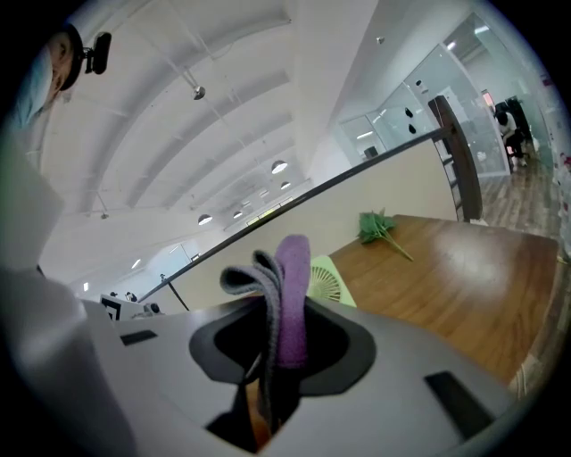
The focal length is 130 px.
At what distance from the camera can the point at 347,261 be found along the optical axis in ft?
1.457

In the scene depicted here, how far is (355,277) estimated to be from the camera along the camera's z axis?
0.346 m

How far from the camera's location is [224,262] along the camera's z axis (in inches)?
23.07

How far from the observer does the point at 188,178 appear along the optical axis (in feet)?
11.091

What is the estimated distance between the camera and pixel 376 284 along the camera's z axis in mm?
275

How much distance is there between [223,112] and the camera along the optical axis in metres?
2.234

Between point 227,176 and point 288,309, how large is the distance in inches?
196.40

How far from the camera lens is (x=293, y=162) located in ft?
16.743

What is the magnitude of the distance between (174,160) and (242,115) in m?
1.977

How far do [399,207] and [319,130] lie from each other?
3.216 metres

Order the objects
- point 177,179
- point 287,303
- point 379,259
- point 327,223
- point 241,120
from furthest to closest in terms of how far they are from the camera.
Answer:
point 177,179 > point 241,120 > point 327,223 > point 379,259 > point 287,303

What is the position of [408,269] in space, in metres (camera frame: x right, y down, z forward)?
(0.287, 0.096, 0.250)

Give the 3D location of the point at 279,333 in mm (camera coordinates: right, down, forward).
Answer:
(-6, 76, 83)

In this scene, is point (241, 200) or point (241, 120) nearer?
point (241, 120)

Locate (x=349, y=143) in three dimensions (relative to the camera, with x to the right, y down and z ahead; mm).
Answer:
(1566, -2172, 2906)

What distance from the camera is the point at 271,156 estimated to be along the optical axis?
177.86 inches

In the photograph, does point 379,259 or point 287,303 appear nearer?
point 287,303

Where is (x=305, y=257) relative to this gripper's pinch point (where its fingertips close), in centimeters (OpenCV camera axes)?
(2.2, -2.9, 0.5)

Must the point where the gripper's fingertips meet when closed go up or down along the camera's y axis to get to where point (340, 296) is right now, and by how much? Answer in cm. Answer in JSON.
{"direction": "down", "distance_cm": 8.0}

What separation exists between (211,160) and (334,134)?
11.283 ft

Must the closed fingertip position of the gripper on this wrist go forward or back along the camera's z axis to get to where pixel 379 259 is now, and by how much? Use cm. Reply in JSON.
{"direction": "forward", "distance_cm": 24.2}

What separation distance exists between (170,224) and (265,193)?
3.781 m

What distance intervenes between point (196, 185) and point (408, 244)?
493.9 centimetres

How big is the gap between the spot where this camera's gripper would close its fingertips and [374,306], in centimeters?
24.6

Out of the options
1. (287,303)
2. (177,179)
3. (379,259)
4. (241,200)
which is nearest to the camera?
(287,303)

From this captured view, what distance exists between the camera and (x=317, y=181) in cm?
501.4

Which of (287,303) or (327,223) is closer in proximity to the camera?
(287,303)
